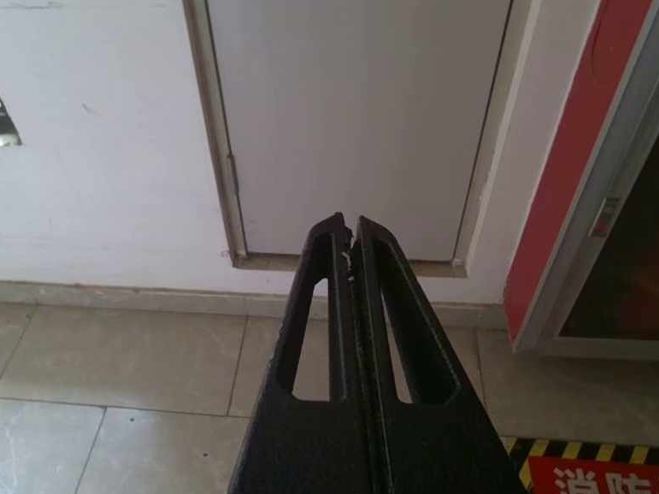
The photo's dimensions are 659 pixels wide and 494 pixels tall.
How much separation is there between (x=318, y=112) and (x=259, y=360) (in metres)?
0.66

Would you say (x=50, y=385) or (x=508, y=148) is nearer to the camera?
(x=508, y=148)

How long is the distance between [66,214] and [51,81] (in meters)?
0.36

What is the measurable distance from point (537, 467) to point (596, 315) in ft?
1.18

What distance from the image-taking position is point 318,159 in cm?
116.4

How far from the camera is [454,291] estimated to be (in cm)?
138.6

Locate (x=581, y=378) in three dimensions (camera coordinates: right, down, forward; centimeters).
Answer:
(60.0, 31.3, 136.3)

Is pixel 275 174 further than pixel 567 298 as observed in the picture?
Yes

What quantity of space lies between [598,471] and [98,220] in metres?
1.24

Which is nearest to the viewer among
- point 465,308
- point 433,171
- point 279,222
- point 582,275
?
point 582,275

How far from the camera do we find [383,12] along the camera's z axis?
3.079ft

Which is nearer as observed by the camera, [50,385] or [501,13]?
[501,13]

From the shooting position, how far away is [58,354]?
1420mm

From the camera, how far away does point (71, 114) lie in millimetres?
1082

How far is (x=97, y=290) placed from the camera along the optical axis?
1.47 meters

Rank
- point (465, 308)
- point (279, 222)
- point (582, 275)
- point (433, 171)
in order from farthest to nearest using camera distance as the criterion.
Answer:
point (465, 308)
point (279, 222)
point (433, 171)
point (582, 275)

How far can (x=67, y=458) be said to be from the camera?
1.23 metres

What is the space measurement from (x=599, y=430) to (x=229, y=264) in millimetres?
934

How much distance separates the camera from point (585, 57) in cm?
91.6

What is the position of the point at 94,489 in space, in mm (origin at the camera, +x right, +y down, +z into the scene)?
(-517, 531, 1187)

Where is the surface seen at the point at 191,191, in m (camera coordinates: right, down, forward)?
(-0.302, -0.124, 1.207)

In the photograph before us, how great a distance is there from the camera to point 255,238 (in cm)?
134.7

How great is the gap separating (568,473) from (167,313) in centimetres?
104.5
